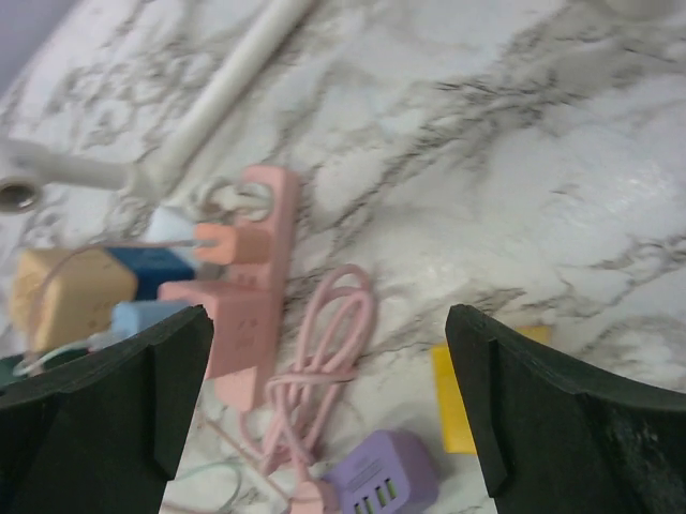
[request] Find the distance between the spot at (446, 174) and the camera. In millimeters, please. A rough figure will do.
[reply] 292
[request] Camera-wise, the spot at (317, 156) or the spot at (36, 298), which is closer?
[reply] spot at (36, 298)
[request] Depth to the spot at (110, 233), please. In millimeters, please. A rough figure will do.
[reply] 480
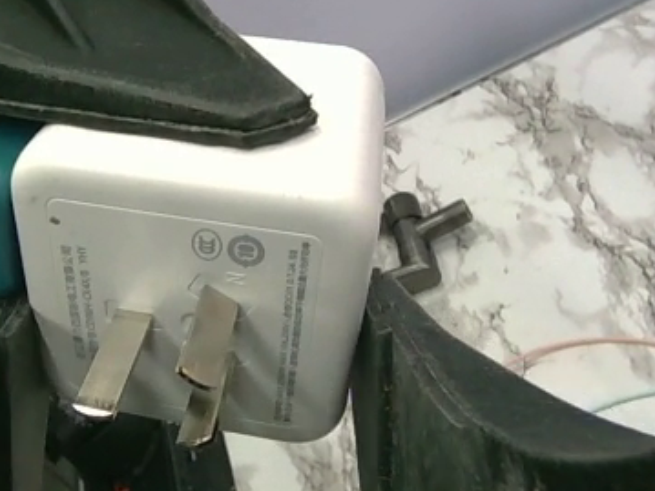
[request] Find the distance between the spot at (325, 271) and the camera. In millimeters, please. A rough figure will do.
[reply] 106
[request] Camera-wise, the spot at (374, 320) or the spot at (646, 172), which is closer?
[reply] spot at (374, 320)
[request] Depth to the spot at (115, 355), please. In millimeters, please. A rough figure will do.
[reply] 108
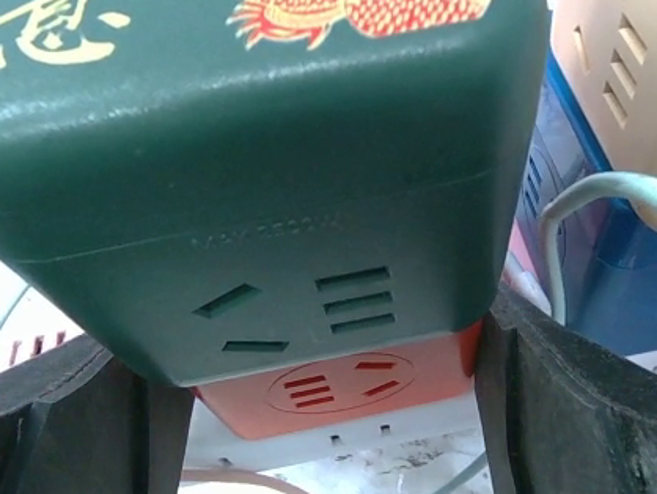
[request] Find the distance between the spot at (82, 216) and the camera. In millimeters, please. A rough figure will do.
[reply] 61
[request] Camera-wise, the spot at (426, 167) or the spot at (423, 305), which is closer?
[reply] spot at (426, 167)
[request] Depth to the spot at (382, 252), please. In millimeters, please. A rough figure will do.
[reply] 74
